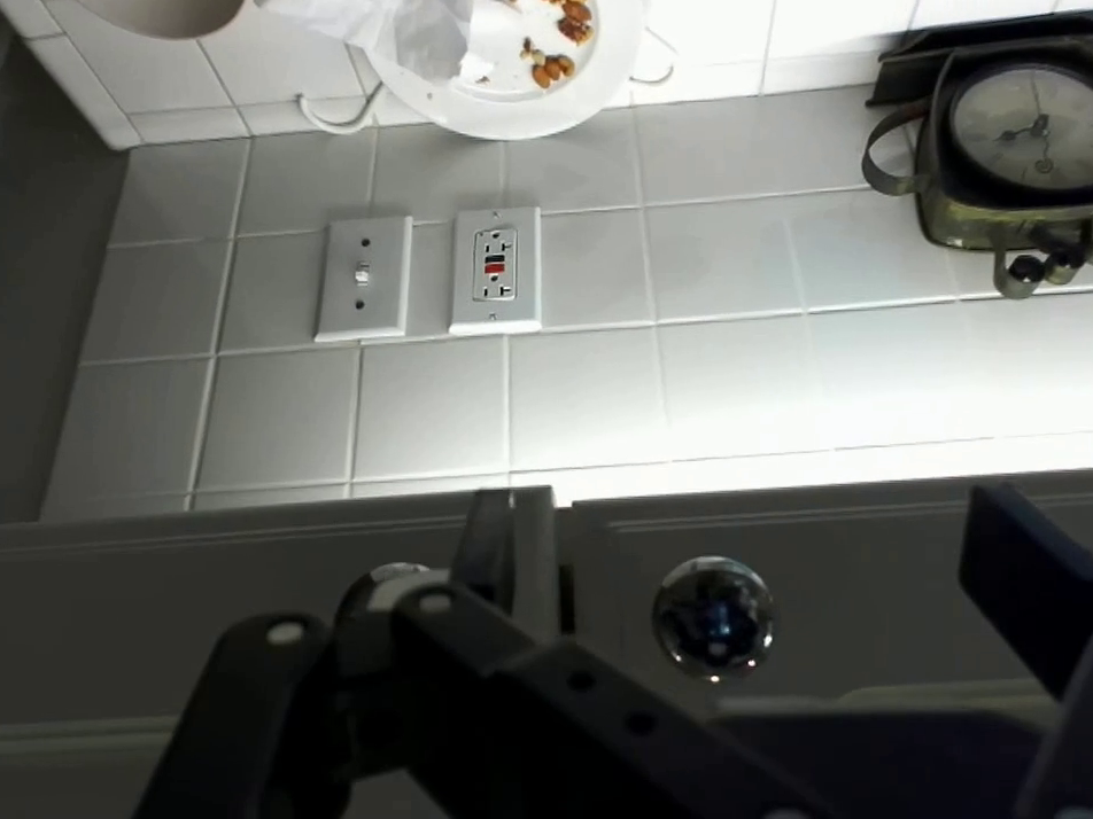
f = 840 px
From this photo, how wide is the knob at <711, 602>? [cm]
3.0cm
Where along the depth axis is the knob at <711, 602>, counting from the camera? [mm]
208mm
